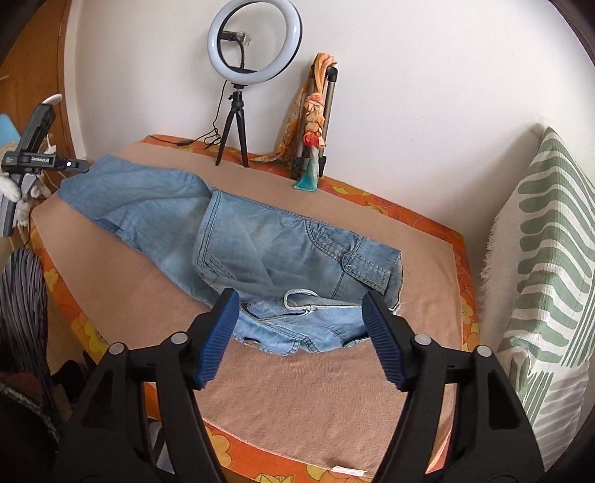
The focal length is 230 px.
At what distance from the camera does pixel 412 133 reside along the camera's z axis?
18.03 inches

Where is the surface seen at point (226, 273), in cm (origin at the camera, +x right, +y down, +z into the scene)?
(-10.3, 5.7, 31.4)

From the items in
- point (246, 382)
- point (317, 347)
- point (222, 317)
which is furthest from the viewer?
point (317, 347)

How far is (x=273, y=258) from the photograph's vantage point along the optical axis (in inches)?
14.66

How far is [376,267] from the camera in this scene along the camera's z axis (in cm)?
36.6

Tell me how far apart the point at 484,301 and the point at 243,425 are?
50.2 cm

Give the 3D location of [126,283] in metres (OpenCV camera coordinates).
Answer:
(-0.276, 0.080, 0.283)

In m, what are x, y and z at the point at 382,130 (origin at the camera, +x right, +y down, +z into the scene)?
(0.202, -0.249, 0.487)

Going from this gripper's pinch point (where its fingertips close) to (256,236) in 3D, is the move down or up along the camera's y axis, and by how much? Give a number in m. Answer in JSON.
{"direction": "up", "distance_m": 0.031}

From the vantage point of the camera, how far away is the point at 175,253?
0.335 metres

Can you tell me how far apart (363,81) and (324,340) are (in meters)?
0.528

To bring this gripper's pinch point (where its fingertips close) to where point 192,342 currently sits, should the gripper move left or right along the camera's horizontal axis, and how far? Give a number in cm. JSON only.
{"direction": "left", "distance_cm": 4.0}

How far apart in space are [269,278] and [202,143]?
59.4cm

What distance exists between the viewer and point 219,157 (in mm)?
571

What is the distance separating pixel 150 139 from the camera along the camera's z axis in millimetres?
712

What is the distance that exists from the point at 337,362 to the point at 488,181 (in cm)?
55.4

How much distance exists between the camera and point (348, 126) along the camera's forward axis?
1.688 ft

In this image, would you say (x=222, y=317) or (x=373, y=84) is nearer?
(x=222, y=317)

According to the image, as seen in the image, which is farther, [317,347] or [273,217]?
[273,217]

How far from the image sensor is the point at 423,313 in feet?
1.097

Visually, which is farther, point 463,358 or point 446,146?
point 446,146

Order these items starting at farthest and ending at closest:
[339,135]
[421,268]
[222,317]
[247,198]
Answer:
[339,135] → [247,198] → [421,268] → [222,317]

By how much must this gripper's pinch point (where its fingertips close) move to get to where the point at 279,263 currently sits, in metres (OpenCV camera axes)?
(-0.032, 0.012, 0.235)

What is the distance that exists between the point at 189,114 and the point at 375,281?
0.769 m

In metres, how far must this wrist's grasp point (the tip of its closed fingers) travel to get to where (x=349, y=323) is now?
0.149

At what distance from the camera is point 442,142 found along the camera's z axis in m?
0.437

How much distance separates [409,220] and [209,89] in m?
0.704
